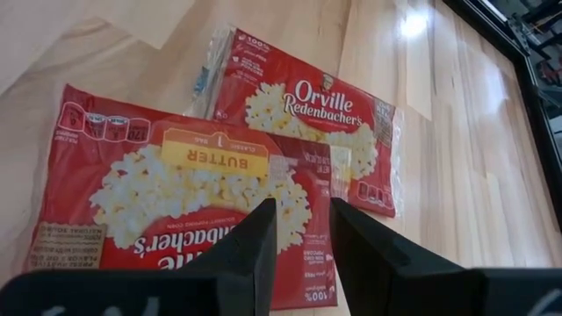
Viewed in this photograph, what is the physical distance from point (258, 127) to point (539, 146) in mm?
507

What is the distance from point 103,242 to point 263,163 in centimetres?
8.6

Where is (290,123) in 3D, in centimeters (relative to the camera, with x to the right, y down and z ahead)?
(0.7, -2.4, 19.1)

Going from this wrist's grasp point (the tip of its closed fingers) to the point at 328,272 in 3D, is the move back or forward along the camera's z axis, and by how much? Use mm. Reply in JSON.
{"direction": "forward", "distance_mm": 57}

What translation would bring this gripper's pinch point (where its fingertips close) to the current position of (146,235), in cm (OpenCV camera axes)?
(-7.1, 1.6, 1.8)

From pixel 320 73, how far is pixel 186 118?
0.116 metres

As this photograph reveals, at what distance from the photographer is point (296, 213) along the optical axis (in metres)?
0.166

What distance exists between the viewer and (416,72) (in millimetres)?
350

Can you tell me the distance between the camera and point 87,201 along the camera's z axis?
4.84 inches

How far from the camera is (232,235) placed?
7.3 centimetres

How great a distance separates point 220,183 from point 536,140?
0.543 meters

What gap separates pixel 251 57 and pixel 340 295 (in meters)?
0.168

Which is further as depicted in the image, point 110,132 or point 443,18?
point 443,18

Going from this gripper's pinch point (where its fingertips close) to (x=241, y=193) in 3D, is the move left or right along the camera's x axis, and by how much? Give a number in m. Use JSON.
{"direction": "left", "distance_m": 0.031}

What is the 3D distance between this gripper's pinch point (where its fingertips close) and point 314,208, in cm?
6.6

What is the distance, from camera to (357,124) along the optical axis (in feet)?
0.742

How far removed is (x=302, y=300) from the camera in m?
0.152

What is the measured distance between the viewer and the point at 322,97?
215mm

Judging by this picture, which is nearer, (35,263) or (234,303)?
(234,303)

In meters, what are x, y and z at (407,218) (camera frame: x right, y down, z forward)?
(0.110, 0.051, 0.245)

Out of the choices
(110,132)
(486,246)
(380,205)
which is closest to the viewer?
(110,132)

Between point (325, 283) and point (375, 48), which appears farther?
point (375, 48)

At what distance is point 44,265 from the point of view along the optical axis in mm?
109

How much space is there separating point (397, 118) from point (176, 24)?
0.732 feet

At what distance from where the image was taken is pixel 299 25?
27.1 cm

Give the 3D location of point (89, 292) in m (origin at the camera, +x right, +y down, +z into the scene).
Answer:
(-0.023, 0.016, 0.034)

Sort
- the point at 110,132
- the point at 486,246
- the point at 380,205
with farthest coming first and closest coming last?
the point at 486,246
the point at 380,205
the point at 110,132
